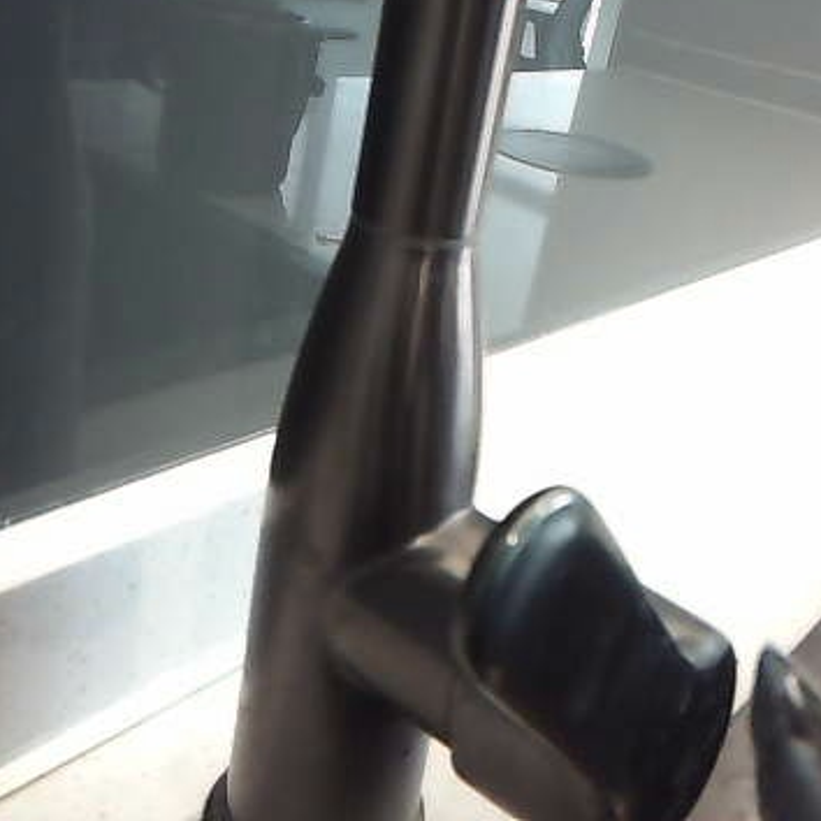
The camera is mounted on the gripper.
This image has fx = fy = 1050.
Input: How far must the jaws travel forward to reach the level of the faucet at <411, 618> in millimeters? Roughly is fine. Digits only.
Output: 68
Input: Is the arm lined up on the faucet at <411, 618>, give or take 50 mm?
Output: No
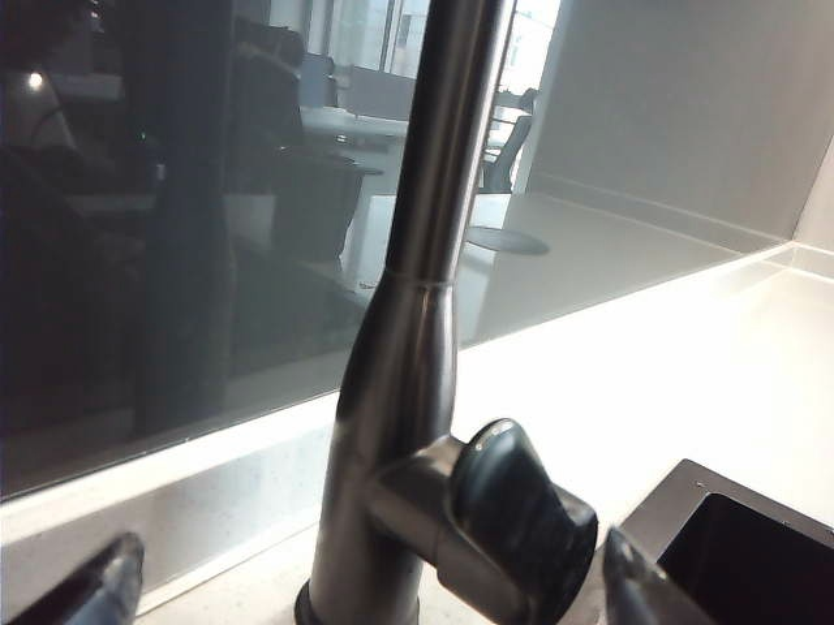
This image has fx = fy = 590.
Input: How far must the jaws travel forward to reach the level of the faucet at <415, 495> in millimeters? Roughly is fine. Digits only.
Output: 70
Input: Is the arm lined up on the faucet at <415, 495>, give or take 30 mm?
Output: No
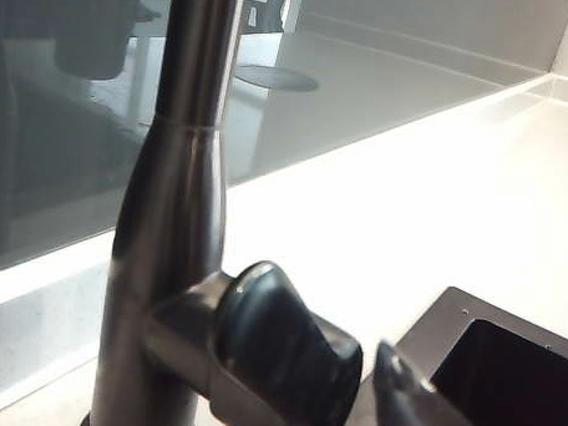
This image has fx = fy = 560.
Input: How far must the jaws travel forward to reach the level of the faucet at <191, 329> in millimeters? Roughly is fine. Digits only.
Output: 66
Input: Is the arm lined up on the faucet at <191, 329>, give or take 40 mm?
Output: No
